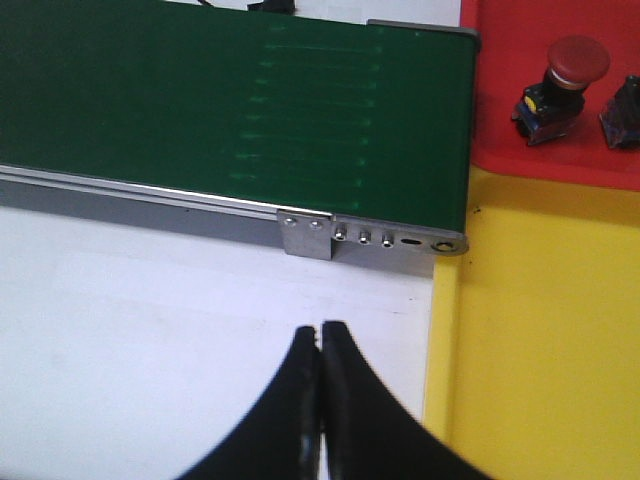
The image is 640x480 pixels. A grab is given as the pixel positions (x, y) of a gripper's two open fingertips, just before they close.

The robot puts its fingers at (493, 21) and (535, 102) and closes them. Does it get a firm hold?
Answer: No

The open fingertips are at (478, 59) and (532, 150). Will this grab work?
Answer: No

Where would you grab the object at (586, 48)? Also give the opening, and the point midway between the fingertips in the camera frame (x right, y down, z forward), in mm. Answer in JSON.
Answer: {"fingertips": [[533, 45], [589, 133]], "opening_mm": 81, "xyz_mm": [167, -97, 341]}

